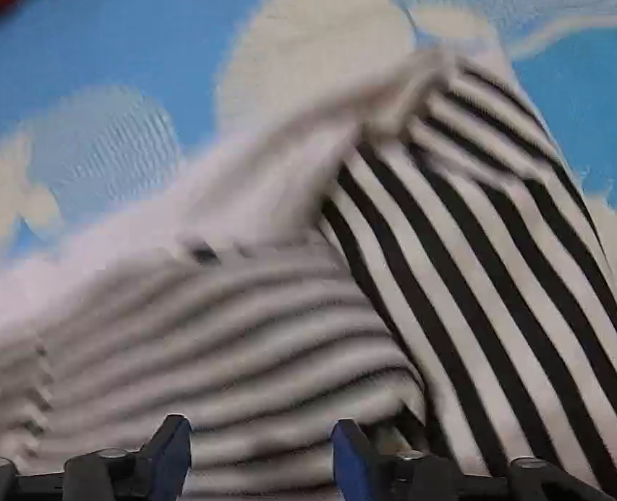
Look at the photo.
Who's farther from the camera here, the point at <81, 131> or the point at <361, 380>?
point at <81, 131>
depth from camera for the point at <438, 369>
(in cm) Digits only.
20.0
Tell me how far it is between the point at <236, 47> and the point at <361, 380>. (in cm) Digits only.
26.3
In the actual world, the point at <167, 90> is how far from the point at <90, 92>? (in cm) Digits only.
8.9
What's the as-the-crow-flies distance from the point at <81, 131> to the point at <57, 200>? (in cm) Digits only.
6.2
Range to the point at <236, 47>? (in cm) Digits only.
35.7
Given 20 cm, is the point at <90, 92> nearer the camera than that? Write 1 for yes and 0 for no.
0
